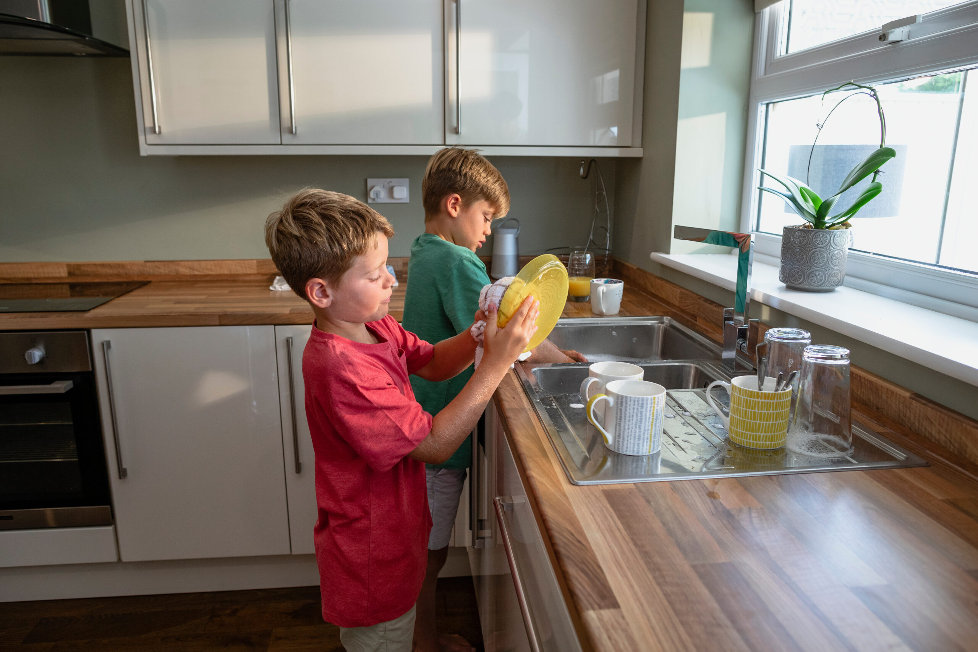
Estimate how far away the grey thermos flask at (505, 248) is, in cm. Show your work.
Endpoints: (505, 218), (504, 276)
Physical size ≈ 19.9 cm
Size in the image = √((505 - 504)² + (276 - 218)²) = 58 px
Focal length ≈ 670 px
Distance from the camera = focal length × physical size / size in the image = 670 × 19.9 / 58 = 229.9 cm
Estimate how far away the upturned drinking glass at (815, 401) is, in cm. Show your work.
Endpoints: (837, 346), (817, 456)
Physical size ≈ 15.7 cm
Size in the image = √((837 - 817)² + (456 - 346)²) = 112 px
Distance from the camera = focal length × physical size / size in the image = 670 × 15.7 / 112 = 93.9 cm
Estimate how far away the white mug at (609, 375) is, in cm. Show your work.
Endpoints: (580, 395), (642, 369)
Physical size ≈ 11.7 cm
Size in the image = √((642 - 580)² + (395 - 369)²) = 67 px
Distance from the camera = focal length × physical size / size in the image = 670 × 11.7 / 67 = 117.0 cm
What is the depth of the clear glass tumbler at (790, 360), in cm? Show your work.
Endpoints: (780, 327), (780, 386)
Physical size ≈ 9.0 cm
Size in the image = 386 - 327 = 59 px
Distance from the camera = focal length × physical size / size in the image = 670 × 9.0 / 59 = 102.2 cm
